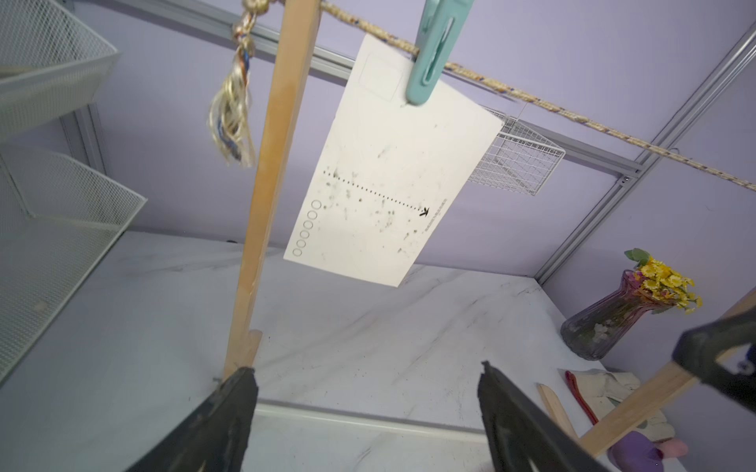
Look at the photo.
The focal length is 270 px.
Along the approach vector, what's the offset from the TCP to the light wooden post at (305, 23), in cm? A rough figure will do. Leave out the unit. 7
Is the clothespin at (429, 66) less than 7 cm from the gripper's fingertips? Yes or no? No
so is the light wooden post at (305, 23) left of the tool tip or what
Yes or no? Yes
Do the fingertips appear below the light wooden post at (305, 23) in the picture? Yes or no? Yes
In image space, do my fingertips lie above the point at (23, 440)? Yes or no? Yes
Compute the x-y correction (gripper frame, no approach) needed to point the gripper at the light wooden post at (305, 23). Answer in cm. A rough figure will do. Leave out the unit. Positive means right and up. (-3, 11)
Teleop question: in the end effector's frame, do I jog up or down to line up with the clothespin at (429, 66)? up
